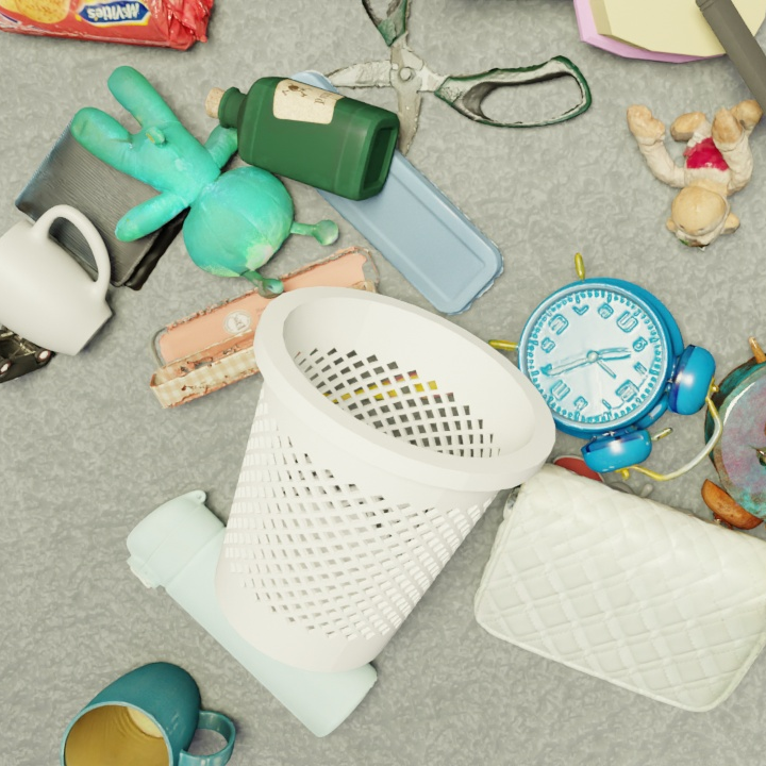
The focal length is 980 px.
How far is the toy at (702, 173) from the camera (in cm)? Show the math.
Opposite edges: (694, 112), (694, 247)
True size ≈ 9.3 cm
Size in pixels = 247 - 112 = 135 px
Depth = focal length * true size / size in pixels = 980 * 9.3 / 135 = 67.5 cm
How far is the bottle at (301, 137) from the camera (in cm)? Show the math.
Opposite edges: (207, 100), (391, 162)
True size ≈ 13.4 cm
Size in pixels = sqrt((391 - 207)^2 + (162 - 100)^2) = 194 px
Depth = focal length * true size / size in pixels = 980 * 13.4 / 194 = 67.7 cm
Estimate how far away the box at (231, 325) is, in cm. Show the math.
Opposite edges: (149, 381), (376, 283)
True size ≈ 18.4 cm
Size in pixels = sqrt((376 - 149)^2 + (381 - 283)^2) = 247 px
Depth = focal length * true size / size in pixels = 980 * 18.4 / 247 = 73.0 cm
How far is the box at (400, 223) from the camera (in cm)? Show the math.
Opposite edges: (324, 191), (448, 314)
True size ≈ 12.7 cm
Size in pixels = sqrt((448 - 324)^2 + (314 - 191)^2) = 175 px
Depth = focal length * true size / size in pixels = 980 * 12.7 / 175 = 71.1 cm
